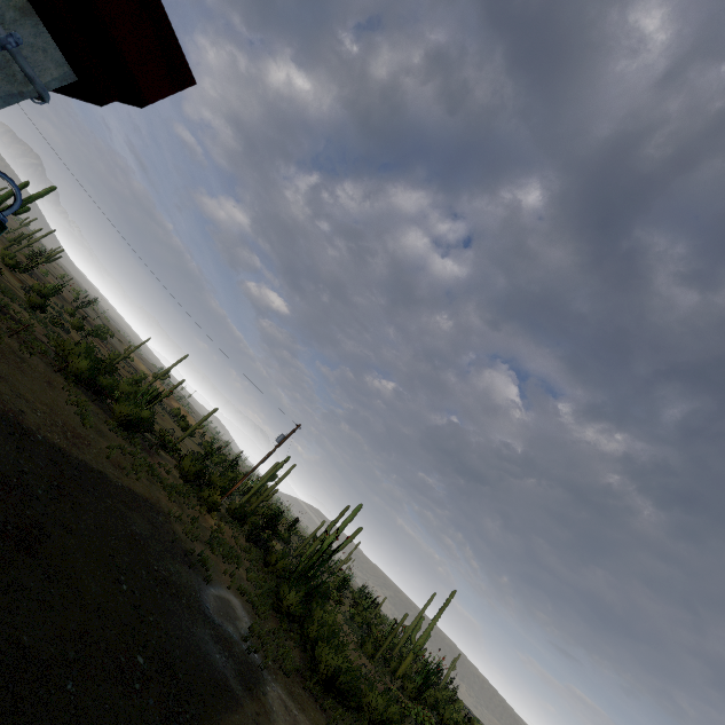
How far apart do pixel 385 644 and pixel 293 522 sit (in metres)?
42.3

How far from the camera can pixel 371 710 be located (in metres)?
17.6

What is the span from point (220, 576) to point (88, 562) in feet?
30.2

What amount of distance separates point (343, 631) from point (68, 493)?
3144cm

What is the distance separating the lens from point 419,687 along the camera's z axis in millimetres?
34629

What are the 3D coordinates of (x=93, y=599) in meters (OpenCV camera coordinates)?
(-5.49, 4.81, 7.45)

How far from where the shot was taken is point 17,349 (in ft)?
53.6

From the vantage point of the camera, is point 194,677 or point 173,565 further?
point 173,565

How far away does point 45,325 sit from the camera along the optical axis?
32.3 m

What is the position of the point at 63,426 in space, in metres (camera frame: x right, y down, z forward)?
(-11.48, 2.43, 14.02)

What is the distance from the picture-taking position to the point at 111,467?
15.1 m

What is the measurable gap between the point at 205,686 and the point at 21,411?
9808mm

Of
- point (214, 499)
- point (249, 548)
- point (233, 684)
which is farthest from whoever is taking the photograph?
point (249, 548)

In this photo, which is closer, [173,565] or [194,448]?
[173,565]

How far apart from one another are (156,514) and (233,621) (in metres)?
5.35

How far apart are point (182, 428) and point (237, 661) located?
6011 cm

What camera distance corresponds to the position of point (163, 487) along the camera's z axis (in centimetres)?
1893

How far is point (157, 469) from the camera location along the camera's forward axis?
2128 cm

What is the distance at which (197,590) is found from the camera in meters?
12.6

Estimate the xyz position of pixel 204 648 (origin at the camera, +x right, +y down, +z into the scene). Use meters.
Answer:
(-4.25, 7.65, 9.83)

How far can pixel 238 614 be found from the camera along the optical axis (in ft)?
47.1

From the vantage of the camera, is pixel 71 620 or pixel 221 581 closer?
pixel 71 620

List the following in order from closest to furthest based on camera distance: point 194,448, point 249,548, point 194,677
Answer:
point 194,677 < point 249,548 < point 194,448
